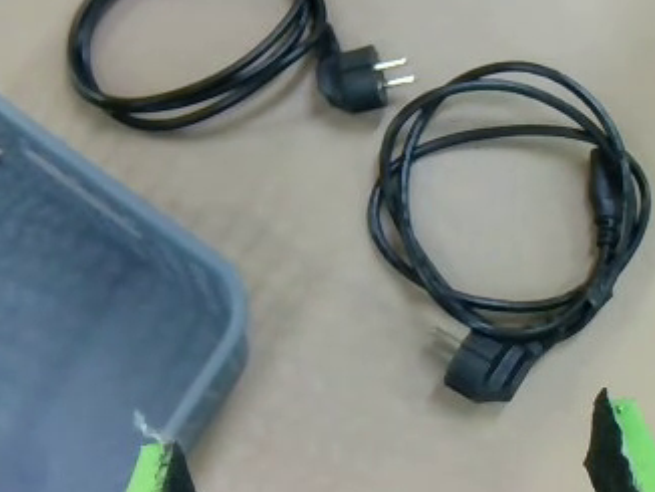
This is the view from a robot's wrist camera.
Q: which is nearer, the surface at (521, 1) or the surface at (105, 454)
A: the surface at (105, 454)
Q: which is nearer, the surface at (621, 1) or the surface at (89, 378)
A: the surface at (89, 378)
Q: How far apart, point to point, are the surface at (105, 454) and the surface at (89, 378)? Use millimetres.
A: roughly 43 millimetres
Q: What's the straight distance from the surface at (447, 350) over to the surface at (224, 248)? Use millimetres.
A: roughly 136 millimetres
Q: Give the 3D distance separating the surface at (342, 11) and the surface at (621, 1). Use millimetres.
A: roughly 190 millimetres
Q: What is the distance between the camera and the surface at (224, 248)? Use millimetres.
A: roughly 407 millimetres
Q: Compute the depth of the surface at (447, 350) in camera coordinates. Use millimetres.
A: roughly 392 millimetres
